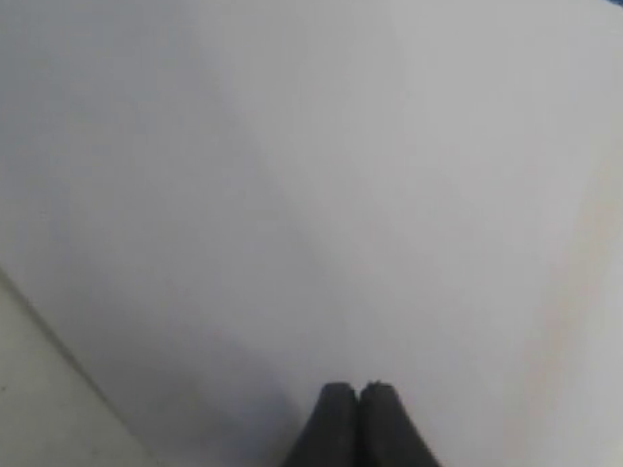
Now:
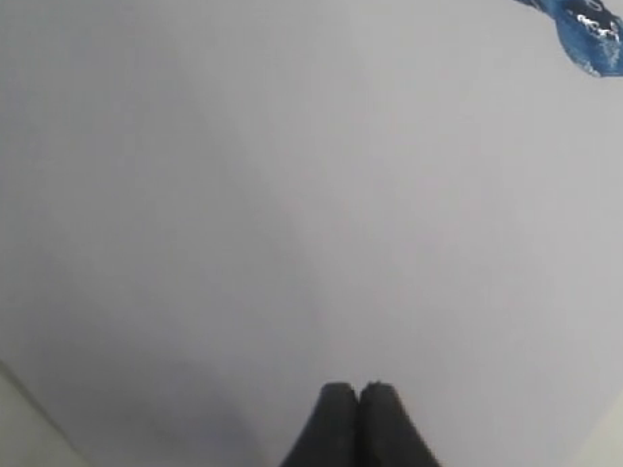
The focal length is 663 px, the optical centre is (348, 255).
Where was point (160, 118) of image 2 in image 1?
[208, 96]
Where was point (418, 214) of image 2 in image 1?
[461, 197]
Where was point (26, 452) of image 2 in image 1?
[78, 427]
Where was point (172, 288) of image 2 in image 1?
[219, 267]
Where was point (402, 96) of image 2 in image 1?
[446, 77]
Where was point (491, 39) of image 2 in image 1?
[536, 20]
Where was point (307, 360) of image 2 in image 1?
[351, 343]
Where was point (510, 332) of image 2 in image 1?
[553, 319]
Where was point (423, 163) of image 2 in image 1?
[467, 145]
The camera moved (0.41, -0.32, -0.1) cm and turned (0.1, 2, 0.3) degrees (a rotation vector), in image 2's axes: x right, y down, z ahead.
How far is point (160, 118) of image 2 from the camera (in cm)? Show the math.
Match in image 1: (208, 96)
Lens distortion: small
Without the rotation = (208, 96) rotated by (-0.1, -2, -0.3) degrees = (183, 97)
Disparity in x = 183 - 160 = 23 px
Pixels from centre = 183 - 348 = -165 px
Depth = (focal length * move right - pixels from centre * move ahead) / disparity = (663 * 0.41 - (-165) * (-0.1)) / 23 = (271.83 - 16.5) / 23 = 255.33 / 23 = 11.1 cm
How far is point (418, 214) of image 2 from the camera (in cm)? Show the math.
Match in image 1: (461, 197)
Lens distortion: small
Without the rotation = (461, 197) rotated by (-0.1, -2, -0.3) degrees = (437, 198)
Disparity in x = 437 - 418 = 19 px
Pixels from centre = 437 - 348 = 89 px
Depth = (focal length * move right - pixels from centre * move ahead) / disparity = (663 * 0.41 - 89 * (-0.1)) / 19 = (271.83 - (-8.9)) / 19 = 280.73 / 19 = 14.8 cm
